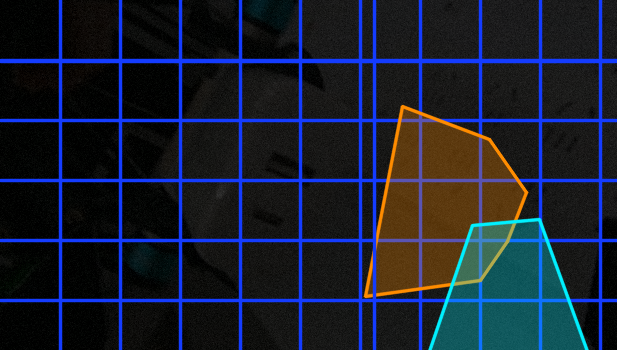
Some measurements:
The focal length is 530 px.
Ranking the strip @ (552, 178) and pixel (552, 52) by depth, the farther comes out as pixel (552, 52).
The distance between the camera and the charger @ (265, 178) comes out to 12cm.
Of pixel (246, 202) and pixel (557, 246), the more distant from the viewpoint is pixel (557, 246).
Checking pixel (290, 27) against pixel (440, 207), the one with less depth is pixel (440, 207).
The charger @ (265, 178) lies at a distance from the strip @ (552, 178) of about 16cm.
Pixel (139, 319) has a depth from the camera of 228cm.
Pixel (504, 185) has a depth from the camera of 25cm.
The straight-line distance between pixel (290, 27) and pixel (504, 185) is 34cm.
